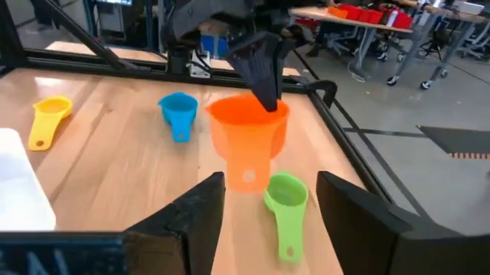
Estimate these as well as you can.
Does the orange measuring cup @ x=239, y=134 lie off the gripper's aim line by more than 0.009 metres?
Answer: Yes
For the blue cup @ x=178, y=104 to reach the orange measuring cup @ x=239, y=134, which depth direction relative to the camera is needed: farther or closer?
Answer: closer
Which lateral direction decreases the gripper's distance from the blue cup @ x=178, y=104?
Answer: left
